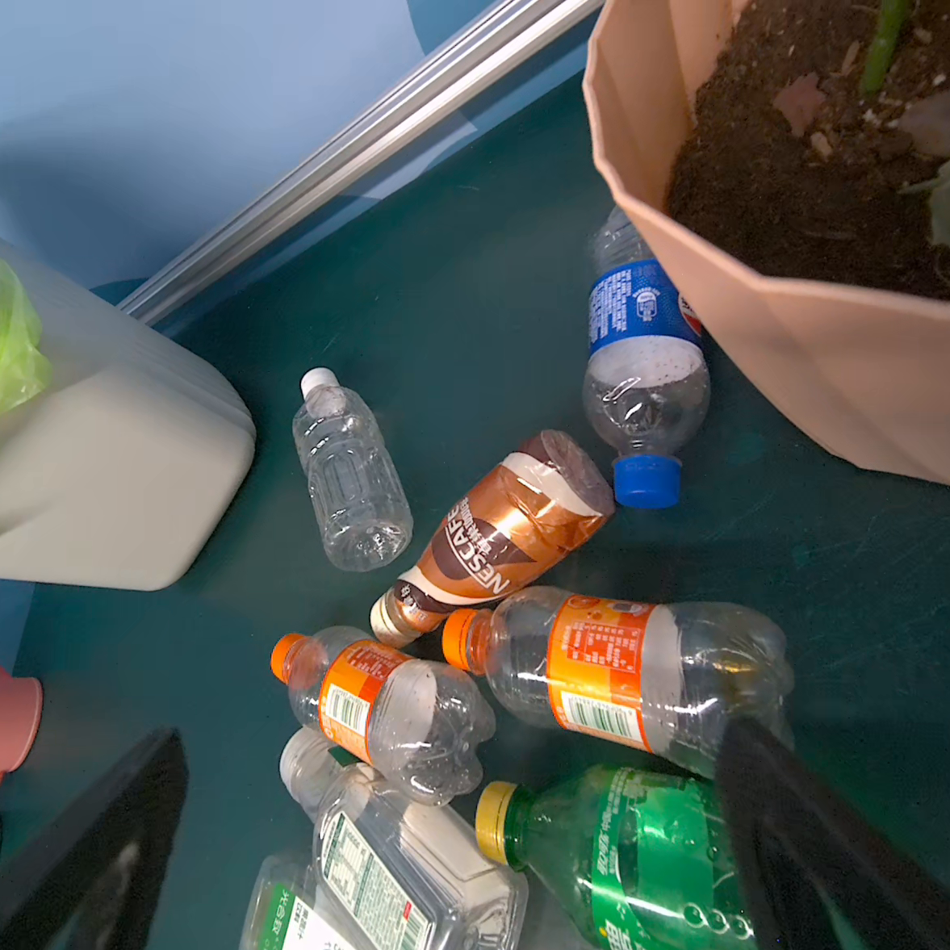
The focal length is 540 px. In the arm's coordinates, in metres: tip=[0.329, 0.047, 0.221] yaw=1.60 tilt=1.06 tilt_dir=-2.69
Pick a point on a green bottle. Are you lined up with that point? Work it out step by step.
Green bottle: at (618, 837)
Going straight down, the gripper lands at: (663, 741)
Offset right in the picture ≈ -0.020 m
Offset up in the picture ≈ -0.031 m
Picture right, in the arm's axes = (cos(yaw), sin(yaw)) = (cos(1.60), sin(1.60)) = (-0.029, 1.000)
Picture up, in the arm's axes = (-sin(yaw), cos(yaw)) = (-1.000, -0.029)
Move = offset right · picture right + offset up · picture up = -0.020 · (-0.029, 1.000) + (-0.031) · (-1.000, -0.029) = (0.032, -0.019) m
Target = tip + move = (0.329, 0.047) + (0.032, -0.019) = (0.361, 0.028) m
Length of the move = √(0.032² + (-0.019)²) = 0.037 m
Lined up (within 0.02 m)? 0.037 ≥ 0.02, so no
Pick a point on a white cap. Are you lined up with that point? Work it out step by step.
White cap: at (317, 376)
Going straight down, the gripper lands at: (663, 741)
Offset right in the picture ≈ -0.228 m
Offset up in the picture ≈ 0.248 m
Picture right, in the arm's axes = (cos(yaw), sin(yaw)) = (cos(1.60), sin(1.60)) = (-0.029, 1.000)
Picture up, in the arm's axes = (-sin(yaw), cos(yaw)) = (-1.000, -0.029)
Move = offset right · picture right + offset up · picture up = -0.228 · (-0.029, 1.000) + 0.248 · (-1.000, -0.029) = (-0.241, -0.235) m
Target = tip + move = (0.329, 0.047) + (-0.241, -0.235) = (0.088, -0.188) m
Length of the move = √((-0.241)² + (-0.235)²) = 0.337 m
Lined up (within 0.02 m)? 0.337 ≥ 0.02, so no
